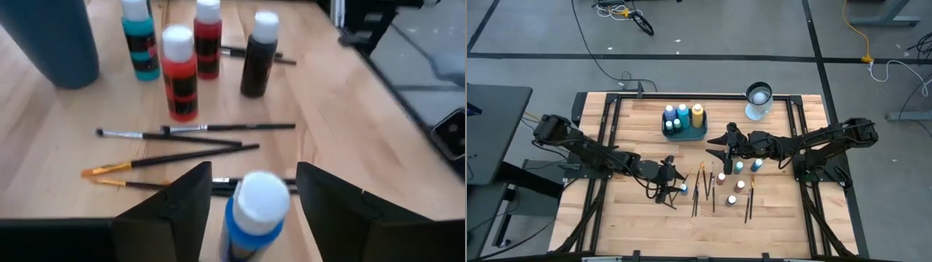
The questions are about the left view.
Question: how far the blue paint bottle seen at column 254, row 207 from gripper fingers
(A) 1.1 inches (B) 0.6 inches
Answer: (B) 0.6 inches

